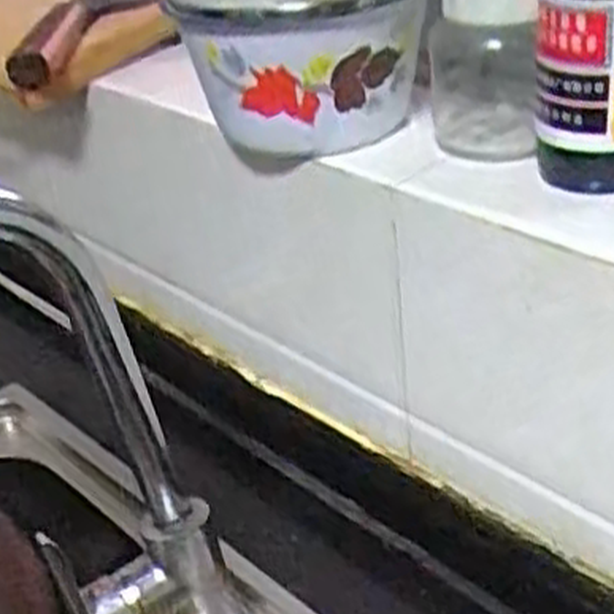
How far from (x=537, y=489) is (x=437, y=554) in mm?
118

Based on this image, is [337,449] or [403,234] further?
[337,449]

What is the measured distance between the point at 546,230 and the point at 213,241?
45.9cm

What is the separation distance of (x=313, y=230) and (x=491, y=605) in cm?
28.2

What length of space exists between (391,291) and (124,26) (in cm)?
45.2

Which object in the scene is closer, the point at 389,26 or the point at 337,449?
the point at 389,26

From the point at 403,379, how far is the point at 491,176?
0.525 ft

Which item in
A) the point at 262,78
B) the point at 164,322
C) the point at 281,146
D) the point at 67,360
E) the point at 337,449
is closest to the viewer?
the point at 262,78

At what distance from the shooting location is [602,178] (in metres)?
0.538

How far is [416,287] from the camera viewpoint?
1.990 feet

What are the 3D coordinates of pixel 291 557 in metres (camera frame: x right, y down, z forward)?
(-0.012, 0.188, 0.738)

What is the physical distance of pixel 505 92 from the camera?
60.1 centimetres

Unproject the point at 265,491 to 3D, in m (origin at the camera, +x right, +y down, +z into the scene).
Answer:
(-0.033, 0.146, 0.785)

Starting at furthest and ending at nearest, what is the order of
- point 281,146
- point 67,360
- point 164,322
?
point 67,360 → point 164,322 → point 281,146

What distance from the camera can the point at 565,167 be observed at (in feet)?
1.755

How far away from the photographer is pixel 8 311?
4.231 ft

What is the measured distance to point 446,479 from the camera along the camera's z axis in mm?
647

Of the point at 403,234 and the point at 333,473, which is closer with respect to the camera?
the point at 403,234

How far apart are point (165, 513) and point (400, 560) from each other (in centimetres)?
19.5

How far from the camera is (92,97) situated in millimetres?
849

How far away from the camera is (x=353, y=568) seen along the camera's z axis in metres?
0.720

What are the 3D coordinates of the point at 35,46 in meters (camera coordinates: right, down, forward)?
(-0.209, -0.199, 0.798)

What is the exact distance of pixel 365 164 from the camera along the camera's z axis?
0.650 metres
